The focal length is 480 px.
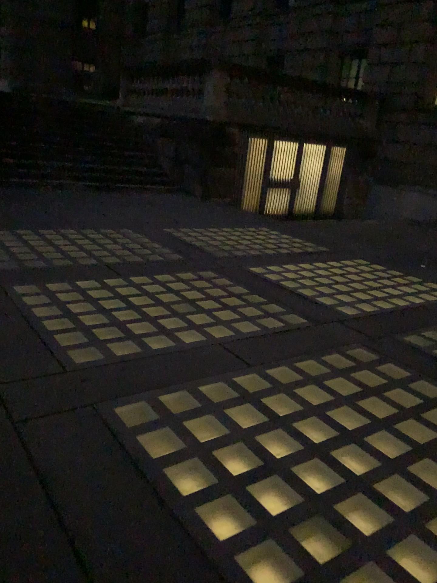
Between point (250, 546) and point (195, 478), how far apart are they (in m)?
0.40

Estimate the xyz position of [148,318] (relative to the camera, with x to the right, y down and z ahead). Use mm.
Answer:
(-544, 263, 3760)

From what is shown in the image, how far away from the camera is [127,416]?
8.18 ft

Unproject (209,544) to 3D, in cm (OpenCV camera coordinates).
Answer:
(-3, 96, 179)

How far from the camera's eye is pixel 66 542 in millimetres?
1722

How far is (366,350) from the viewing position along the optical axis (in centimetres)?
371

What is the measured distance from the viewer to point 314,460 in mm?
2340

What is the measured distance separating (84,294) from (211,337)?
125 cm

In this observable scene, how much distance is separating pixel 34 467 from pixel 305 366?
189cm

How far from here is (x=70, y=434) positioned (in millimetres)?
2285

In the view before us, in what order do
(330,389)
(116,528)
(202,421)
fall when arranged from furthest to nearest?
(330,389), (202,421), (116,528)

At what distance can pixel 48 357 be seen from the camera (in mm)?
2986

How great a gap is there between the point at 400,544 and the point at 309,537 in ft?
1.24

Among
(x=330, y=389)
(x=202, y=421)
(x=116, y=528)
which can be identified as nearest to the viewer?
(x=116, y=528)

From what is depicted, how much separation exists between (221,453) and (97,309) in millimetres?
1880

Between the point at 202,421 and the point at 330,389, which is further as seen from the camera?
the point at 330,389

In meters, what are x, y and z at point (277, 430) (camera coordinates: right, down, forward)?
(0.32, 0.77, 2.55)

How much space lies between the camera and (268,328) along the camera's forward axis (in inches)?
153

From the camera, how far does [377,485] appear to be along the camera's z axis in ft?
7.34

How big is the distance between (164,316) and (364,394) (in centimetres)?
163

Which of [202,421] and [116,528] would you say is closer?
[116,528]

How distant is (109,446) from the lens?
7.36 feet
